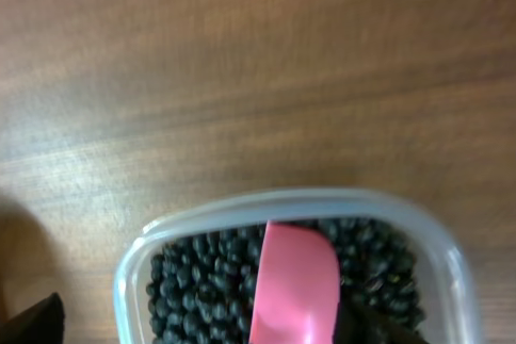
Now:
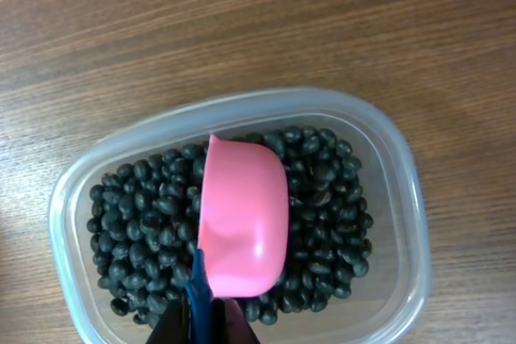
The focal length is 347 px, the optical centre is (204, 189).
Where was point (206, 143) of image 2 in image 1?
[262, 227]
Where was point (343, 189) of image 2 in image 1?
[396, 279]
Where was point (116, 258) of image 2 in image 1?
[171, 322]
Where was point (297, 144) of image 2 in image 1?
[351, 232]
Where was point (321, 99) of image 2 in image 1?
[377, 206]
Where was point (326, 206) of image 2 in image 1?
[378, 292]
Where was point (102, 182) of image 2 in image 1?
[163, 251]
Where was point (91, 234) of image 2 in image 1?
[149, 298]
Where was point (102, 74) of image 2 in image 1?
[167, 137]
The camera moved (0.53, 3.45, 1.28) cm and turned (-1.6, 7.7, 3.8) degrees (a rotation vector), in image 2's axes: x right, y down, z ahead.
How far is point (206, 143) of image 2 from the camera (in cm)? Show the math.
Same point in image 1: (262, 227)
Lens distortion: small
Without the rotation = (262, 227) rotated by (1.6, -7.7, -3.8) degrees = (217, 214)
Shift in y = 214 − 143 = 71 px
Pixels from centre = 214 − 189 = 25 px
Depth = (focal length × move down − pixels from centre × move ahead) / shift = (347 × 3.45 − 25 × 1.28) / 71 = (1197.15 − 32) / 71 = 1165.15 / 71 = 16.4 cm
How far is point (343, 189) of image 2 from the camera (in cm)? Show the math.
Same point in image 1: (396, 279)
Lens distortion: small
Without the rotation = (396, 279) rotated by (1.6, -7.7, -3.8) degrees = (343, 253)
Shift in y = 253 − 189 = 64 px
Pixels from centre = 253 − 189 = 64 px
Depth = (focal length × move down − pixels from centre × move ahead) / shift = (347 × 3.45 − 64 × 1.28) / 64 = (1197.15 − 81.92) / 64 = 1115.23 / 64 = 17.4 cm
